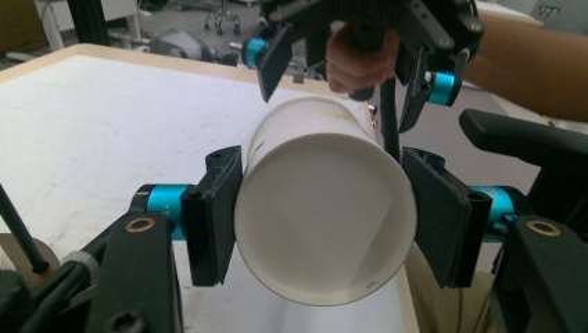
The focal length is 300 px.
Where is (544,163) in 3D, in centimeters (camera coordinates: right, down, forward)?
(29.3, -0.2, 34.7)

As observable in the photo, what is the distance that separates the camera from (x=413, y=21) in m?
0.16

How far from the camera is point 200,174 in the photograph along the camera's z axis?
306 mm

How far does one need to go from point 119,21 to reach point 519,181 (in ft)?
9.61

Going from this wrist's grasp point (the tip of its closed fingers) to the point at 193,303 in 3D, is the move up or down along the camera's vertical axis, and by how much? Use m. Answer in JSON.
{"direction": "down", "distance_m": 0.085}

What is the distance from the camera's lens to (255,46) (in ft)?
0.53

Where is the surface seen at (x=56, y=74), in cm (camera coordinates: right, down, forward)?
(-35.7, -13.7, 44.8)

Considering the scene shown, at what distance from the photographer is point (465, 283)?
0.251ft

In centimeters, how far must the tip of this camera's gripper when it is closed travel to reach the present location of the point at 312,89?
46.5

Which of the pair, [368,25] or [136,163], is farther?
[136,163]

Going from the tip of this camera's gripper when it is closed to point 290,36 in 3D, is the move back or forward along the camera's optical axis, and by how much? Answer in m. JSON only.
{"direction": "forward", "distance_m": 0.059}

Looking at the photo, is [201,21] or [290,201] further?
[201,21]

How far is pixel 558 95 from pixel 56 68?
0.65 m

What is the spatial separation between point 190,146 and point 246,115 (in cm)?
10.4

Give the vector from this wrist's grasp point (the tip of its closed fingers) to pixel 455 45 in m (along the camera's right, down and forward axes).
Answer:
(0.077, -0.071, 0.048)

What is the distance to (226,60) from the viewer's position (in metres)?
1.87

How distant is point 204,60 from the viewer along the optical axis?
1.89 metres

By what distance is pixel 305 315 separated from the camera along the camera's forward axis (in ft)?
0.66

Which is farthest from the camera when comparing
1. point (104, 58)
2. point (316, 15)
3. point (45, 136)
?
point (104, 58)

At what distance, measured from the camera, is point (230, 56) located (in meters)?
1.89

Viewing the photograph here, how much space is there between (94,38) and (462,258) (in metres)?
1.45

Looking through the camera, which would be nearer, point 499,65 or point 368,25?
point 368,25

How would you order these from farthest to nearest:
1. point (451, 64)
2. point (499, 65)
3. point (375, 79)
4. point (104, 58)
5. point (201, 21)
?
1. point (201, 21)
2. point (104, 58)
3. point (499, 65)
4. point (375, 79)
5. point (451, 64)

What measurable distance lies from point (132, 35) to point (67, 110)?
2.45 metres

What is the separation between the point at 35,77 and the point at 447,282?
566 mm

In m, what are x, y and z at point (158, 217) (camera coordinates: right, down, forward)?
(-0.031, 0.012, 0.069)

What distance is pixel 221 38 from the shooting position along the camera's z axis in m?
2.87
